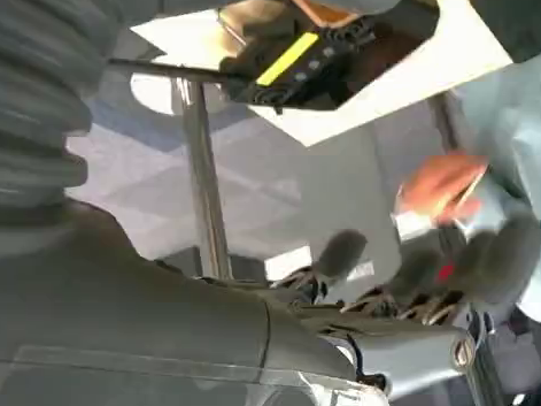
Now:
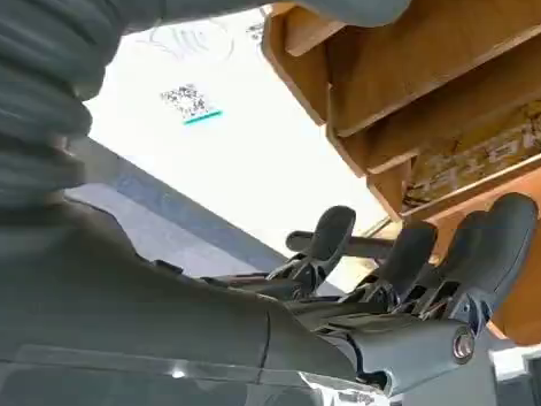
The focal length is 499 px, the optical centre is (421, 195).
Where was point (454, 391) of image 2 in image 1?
[353, 219]
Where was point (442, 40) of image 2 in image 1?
out of view
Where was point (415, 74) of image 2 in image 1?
out of view
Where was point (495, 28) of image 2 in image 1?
out of view
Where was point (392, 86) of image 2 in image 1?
out of view
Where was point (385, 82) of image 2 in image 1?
out of view
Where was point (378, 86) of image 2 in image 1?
out of view
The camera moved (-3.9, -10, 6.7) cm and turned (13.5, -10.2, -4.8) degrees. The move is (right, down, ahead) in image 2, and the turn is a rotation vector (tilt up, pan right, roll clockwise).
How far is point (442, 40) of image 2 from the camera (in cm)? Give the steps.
Same point in image 1: out of view, so can't triangulate
Depth ≈ 16.9 cm
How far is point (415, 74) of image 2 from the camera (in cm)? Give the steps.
Same point in image 1: out of view, so can't triangulate
Depth ≈ 17.2 cm
